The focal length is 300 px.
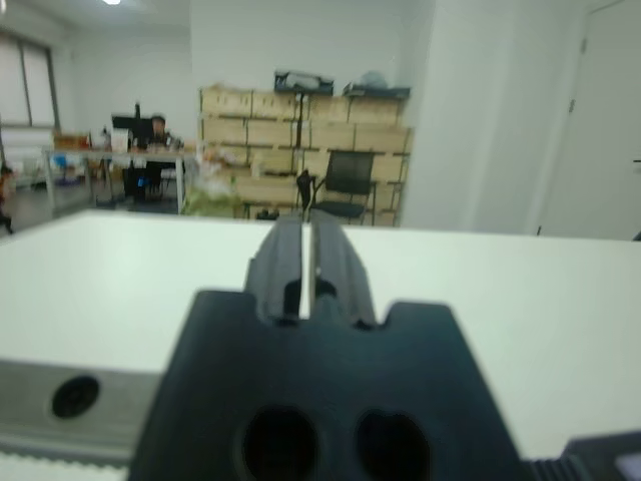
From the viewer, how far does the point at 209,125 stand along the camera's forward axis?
302.4cm

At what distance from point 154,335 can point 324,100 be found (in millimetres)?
3024

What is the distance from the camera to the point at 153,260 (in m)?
0.45

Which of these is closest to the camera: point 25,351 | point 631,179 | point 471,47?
point 25,351

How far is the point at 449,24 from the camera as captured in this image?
7.368ft

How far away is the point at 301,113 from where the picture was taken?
2.94 m

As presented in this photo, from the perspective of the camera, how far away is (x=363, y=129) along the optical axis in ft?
9.29

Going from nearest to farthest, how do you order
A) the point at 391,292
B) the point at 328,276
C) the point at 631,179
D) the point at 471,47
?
the point at 328,276 → the point at 391,292 → the point at 631,179 → the point at 471,47

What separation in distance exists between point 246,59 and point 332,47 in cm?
86.2

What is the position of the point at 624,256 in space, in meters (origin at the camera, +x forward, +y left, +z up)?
(0.561, -0.631, -0.028)

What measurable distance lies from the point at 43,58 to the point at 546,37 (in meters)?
6.12

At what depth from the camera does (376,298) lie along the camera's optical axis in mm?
378

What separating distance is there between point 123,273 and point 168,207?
144.68 inches

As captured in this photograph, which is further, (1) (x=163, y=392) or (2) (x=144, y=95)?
(2) (x=144, y=95)

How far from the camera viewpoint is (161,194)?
4.09 metres

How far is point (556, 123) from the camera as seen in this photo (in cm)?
222.5

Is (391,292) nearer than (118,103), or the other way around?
(391,292)

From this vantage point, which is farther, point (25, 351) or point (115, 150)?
point (115, 150)

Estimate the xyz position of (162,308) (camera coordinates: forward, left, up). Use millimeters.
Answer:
(331, 157, -74)

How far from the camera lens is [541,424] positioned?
210 millimetres

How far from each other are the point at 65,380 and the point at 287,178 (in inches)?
122.94

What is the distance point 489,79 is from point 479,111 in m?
0.24

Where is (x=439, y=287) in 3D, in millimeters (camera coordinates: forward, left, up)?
(411, -190, -63)
